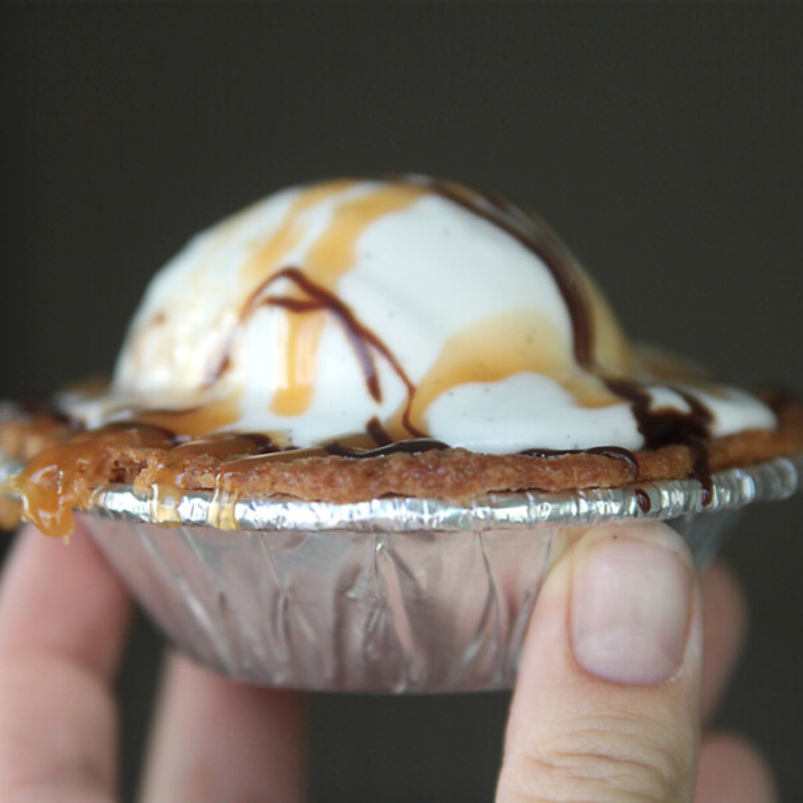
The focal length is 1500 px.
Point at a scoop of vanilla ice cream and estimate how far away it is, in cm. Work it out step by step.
Location: (392, 327)
Endpoints: (146, 300), (772, 418)
Size in pixels = sqrt((772 - 146)^2 + (418 - 300)^2) = 637 px
Physical size: about 6.6 cm
Distance = focal length * physical size / size in pixels = 1500 * 6.6 / 637 = 15.5 cm
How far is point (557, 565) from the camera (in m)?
0.142
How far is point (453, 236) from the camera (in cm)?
15.9
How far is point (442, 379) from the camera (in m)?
0.149
